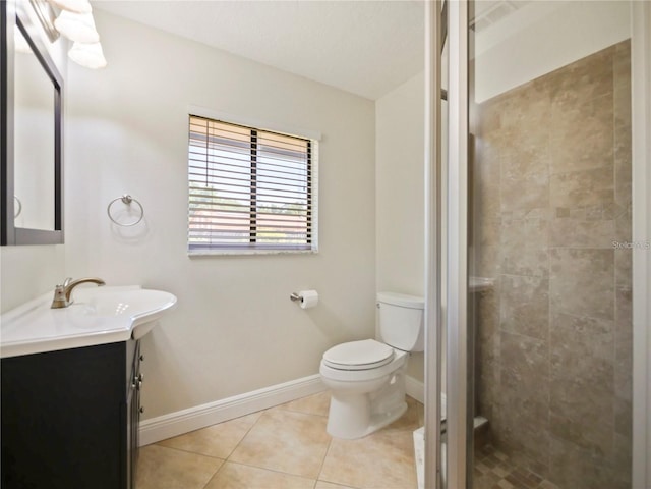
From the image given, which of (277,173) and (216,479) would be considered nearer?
(216,479)

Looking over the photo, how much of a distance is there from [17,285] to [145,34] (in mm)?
1432

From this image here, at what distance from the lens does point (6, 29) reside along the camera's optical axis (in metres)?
0.84

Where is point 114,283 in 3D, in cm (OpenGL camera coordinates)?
(-110, -20, -150)

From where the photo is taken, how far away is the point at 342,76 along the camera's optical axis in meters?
2.08

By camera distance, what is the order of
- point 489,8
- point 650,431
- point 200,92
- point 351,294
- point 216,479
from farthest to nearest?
point 351,294, point 200,92, point 216,479, point 489,8, point 650,431

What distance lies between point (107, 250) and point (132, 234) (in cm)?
14

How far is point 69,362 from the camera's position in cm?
75

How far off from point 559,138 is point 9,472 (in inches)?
58.7

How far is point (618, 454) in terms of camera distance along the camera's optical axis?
1.80 ft

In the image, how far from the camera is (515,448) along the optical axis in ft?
2.26

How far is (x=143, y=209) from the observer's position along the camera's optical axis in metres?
1.57

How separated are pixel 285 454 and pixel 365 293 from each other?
1.23 metres

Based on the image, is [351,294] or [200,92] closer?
[200,92]

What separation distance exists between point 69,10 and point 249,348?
1.82m

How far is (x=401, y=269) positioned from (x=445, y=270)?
4.58 ft

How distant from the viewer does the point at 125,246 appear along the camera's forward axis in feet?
5.01

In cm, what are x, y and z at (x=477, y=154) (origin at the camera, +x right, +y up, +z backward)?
(38, 22, -71)

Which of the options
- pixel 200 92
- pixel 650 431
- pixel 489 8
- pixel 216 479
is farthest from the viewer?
pixel 200 92

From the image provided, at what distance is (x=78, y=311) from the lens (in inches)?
40.3

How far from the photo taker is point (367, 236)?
2.36 metres

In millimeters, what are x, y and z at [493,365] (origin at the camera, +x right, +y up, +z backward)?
(417, -299, -710)
